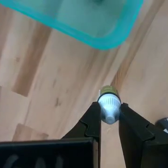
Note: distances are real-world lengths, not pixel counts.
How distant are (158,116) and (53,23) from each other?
17.3cm

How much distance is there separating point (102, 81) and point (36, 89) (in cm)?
8.3

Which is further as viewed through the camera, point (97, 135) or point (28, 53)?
point (28, 53)

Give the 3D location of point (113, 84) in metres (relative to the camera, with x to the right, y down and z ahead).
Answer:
(0.036, 0.000, 0.183)

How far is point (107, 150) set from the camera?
0.212m

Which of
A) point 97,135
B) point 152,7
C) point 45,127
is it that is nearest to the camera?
point 97,135

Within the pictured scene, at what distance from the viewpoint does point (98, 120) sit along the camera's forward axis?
2.96 inches

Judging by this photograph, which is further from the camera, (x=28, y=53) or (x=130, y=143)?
(x=28, y=53)

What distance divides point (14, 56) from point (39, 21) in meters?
0.050

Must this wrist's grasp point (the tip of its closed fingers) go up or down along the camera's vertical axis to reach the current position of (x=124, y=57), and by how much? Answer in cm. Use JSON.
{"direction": "up", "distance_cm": 5.1}

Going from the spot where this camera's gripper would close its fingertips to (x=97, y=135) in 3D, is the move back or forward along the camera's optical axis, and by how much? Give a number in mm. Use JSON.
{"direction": "back", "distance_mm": 45}

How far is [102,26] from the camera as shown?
0.547 feet

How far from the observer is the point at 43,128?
0.685 ft

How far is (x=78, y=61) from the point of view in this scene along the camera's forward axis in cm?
18.0

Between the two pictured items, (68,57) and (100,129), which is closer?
(100,129)

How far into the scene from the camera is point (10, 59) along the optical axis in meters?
0.188

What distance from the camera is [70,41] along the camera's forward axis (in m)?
0.175

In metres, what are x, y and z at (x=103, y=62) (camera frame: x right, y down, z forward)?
(0.024, -0.025, 0.177)

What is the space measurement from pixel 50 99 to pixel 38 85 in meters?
0.023

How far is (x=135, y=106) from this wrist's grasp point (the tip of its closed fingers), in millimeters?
94

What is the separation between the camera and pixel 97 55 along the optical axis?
6.91 inches

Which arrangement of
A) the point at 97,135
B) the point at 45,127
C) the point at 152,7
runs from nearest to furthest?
the point at 97,135 → the point at 152,7 → the point at 45,127

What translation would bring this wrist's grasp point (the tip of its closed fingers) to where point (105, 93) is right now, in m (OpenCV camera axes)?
(-0.006, -0.013, 0.004)

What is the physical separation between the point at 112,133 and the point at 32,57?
0.464 feet

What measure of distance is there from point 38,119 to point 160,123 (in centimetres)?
15.9

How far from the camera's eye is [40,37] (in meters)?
0.177

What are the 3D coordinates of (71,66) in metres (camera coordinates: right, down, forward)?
(-0.014, -0.021, 0.182)
